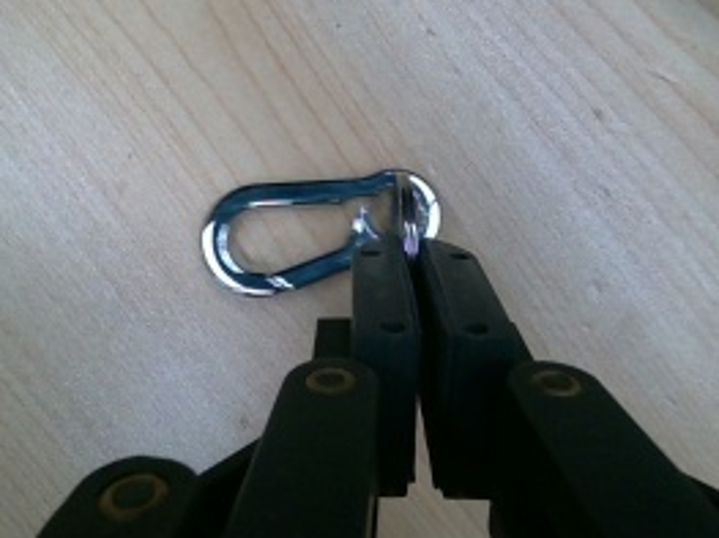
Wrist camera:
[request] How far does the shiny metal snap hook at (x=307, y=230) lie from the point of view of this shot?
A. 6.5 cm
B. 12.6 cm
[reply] B
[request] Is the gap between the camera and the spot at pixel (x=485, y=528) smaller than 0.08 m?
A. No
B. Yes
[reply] A
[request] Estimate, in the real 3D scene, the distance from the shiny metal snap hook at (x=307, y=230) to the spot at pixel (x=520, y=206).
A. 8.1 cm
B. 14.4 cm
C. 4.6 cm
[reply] C
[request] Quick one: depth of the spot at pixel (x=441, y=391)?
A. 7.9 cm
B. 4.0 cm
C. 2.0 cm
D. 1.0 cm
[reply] A
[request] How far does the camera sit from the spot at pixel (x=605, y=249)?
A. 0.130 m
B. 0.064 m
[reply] A
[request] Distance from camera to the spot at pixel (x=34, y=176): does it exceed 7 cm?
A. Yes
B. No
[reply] A
